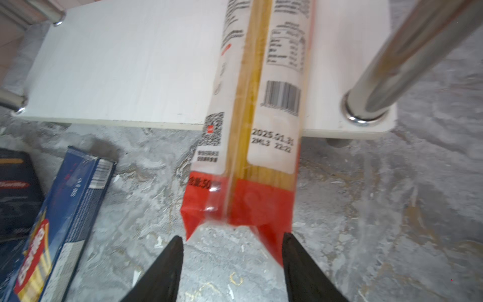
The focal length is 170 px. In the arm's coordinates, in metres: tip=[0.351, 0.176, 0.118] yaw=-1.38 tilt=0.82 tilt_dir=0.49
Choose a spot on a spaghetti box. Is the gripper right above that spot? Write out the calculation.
Spaghetti box: at (41, 279)
Going straight down, the gripper lands at: (256, 224)
Offset right in the image ≈ -0.261 m
Offset up in the image ≈ -0.063 m
Image right, in the arm's axes = (cos(yaw), sin(yaw)) = (cos(-1.38), sin(-1.38)) = (0.190, -0.982)
Image up, in the arm's axes = (-sin(yaw), cos(yaw)) = (0.982, 0.190)
Move = offset right × image right + offset up × image up = -0.261 × (0.190, -0.982) + (-0.063) × (0.982, 0.190) = (-0.111, 0.244) m
Target = tip + move = (0.351, 0.176) + (-0.111, 0.244) = (0.240, 0.420) m
Length of the move = √((-0.111)² + 0.244²) = 0.268 m
Lined up (within 0.02 m)? 0.268 ≥ 0.02, so no
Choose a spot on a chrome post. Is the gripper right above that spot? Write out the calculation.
Chrome post: at (413, 55)
Going straight down, the gripper lands at: (256, 224)
Offset right in the image ≈ 0.091 m
Offset up in the image ≈ 0.076 m
Image right, in the arm's axes = (cos(yaw), sin(yaw)) = (cos(-1.38), sin(-1.38)) = (0.190, -0.982)
Image up, in the arm's axes = (-sin(yaw), cos(yaw)) = (0.982, 0.190)
Move = offset right × image right + offset up × image up = 0.091 × (0.190, -0.982) + 0.076 × (0.982, 0.190) = (0.092, -0.075) m
Target = tip + move = (0.351, 0.176) + (0.092, -0.075) = (0.443, 0.101) m
Length of the move = √(0.092² + (-0.075)²) = 0.119 m
Lined up (within 0.02 m)? 0.119 ≥ 0.02, so no
